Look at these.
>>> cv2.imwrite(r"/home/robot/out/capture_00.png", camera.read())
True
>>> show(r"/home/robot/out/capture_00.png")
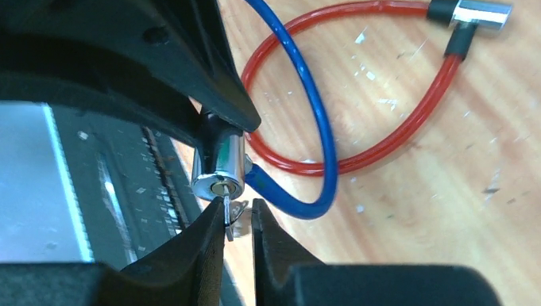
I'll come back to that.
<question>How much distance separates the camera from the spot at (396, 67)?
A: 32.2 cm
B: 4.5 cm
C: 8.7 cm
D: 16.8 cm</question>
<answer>A</answer>
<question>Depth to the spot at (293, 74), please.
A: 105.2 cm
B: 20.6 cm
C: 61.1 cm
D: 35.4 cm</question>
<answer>D</answer>
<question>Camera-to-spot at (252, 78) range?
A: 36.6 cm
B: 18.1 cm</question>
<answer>A</answer>
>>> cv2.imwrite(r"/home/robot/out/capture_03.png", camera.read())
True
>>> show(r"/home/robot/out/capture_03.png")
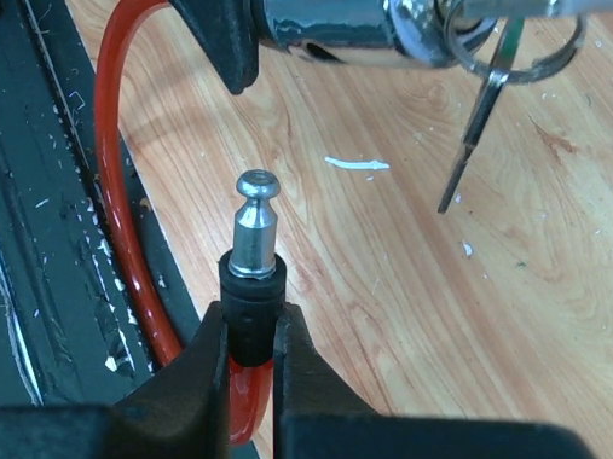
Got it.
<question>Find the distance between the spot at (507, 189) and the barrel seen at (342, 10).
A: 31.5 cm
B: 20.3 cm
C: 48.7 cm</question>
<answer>B</answer>
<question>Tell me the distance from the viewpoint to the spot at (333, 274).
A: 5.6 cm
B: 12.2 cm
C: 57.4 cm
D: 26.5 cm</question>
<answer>D</answer>
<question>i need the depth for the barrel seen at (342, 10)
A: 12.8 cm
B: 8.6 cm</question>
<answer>B</answer>
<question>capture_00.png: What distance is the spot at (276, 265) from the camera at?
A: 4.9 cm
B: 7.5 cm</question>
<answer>B</answer>
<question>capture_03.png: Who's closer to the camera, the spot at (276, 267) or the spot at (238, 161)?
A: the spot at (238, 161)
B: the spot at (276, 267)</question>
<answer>B</answer>
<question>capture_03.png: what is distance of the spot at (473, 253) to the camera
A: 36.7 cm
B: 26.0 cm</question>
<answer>B</answer>
